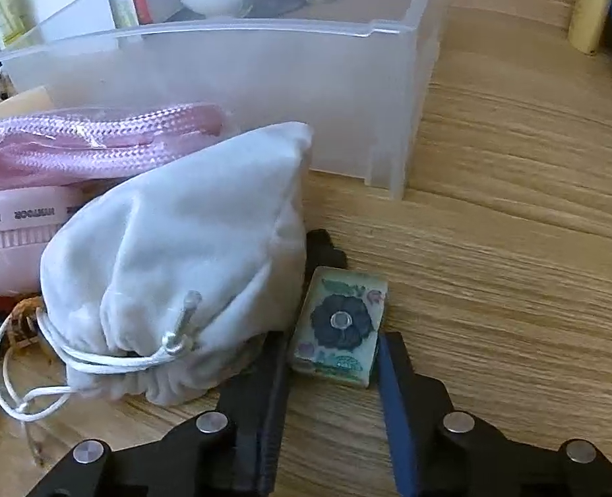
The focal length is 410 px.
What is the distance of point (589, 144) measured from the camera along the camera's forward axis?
182 millimetres

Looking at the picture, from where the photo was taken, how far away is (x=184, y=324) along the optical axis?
0.10 meters

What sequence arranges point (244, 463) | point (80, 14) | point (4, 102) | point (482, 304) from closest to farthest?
point (244, 463) → point (482, 304) → point (4, 102) → point (80, 14)

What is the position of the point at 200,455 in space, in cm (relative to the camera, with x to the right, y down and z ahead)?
(-2.0, 3.8, 6.7)

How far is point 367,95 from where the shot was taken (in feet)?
0.45

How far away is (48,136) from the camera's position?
4.72 inches

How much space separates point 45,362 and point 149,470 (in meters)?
0.11

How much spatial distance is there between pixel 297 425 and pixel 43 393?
0.09m

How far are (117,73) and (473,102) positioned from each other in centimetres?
19.2

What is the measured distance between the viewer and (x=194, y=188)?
0.11 meters

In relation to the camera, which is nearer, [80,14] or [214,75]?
[214,75]

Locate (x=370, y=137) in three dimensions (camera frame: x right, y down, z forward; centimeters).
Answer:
(2.5, -4.3, 15.3)

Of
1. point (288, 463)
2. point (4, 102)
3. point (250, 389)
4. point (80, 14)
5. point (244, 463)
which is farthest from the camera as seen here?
point (80, 14)

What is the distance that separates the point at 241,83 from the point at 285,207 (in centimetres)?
6.5

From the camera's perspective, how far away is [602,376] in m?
0.11

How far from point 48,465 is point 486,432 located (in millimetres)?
144

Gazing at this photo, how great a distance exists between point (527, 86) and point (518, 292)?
0.16 m

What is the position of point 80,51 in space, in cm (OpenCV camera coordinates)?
(-11.0, -9.4, 15.9)

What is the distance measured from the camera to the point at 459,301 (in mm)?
138

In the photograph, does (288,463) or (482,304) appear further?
(482,304)

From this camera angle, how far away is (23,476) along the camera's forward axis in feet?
0.35

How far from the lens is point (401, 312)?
5.43 inches

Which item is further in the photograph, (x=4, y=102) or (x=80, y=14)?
(x=80, y=14)
